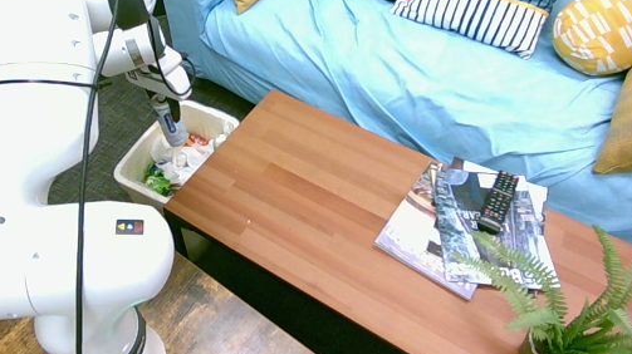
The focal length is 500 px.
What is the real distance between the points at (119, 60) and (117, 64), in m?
0.010
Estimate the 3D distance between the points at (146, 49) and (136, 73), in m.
0.218
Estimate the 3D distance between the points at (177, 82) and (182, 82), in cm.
1.4
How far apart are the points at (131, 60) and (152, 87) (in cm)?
19.9
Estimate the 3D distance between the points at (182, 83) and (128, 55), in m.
0.172
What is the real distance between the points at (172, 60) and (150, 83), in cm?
11.5
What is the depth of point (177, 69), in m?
1.115
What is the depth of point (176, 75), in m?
1.110
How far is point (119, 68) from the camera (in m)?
0.992
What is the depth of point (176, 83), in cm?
111.2
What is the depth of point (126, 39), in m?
0.976
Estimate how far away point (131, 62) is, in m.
0.992
